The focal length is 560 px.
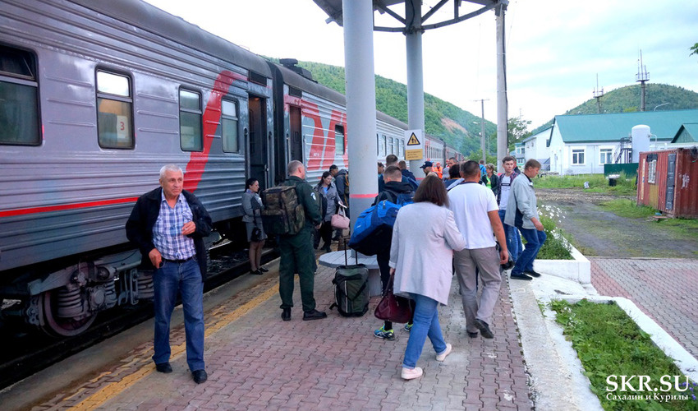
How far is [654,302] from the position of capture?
26.2 ft

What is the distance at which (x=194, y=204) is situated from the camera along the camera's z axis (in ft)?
15.4

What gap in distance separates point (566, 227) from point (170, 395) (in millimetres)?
13904

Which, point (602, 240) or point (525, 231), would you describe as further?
point (602, 240)

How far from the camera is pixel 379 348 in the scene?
5.33 meters

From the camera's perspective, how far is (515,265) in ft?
27.3

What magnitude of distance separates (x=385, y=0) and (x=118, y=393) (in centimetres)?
1158

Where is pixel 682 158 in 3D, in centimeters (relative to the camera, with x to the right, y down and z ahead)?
(969, -137, 1614)

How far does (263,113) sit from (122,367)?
19.2 feet

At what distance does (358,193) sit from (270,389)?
11.8ft

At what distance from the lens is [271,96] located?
10.2 meters

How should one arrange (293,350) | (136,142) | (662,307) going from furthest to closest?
(662,307)
(136,142)
(293,350)

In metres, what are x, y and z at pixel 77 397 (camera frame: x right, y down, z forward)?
(-2.14, 1.51, 4.38)

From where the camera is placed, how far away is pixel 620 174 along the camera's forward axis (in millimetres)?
33156

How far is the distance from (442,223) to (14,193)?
3.58 metres

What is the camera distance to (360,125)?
24.5 ft

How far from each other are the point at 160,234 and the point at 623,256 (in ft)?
32.9

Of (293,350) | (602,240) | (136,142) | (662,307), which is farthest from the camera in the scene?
(602,240)

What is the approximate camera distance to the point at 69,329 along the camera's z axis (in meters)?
5.73

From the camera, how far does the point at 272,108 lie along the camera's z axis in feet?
33.6

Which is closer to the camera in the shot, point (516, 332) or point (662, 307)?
point (516, 332)

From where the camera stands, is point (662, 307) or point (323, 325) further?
point (662, 307)

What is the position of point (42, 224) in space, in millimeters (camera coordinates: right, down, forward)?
(-2751, 173, 4988)
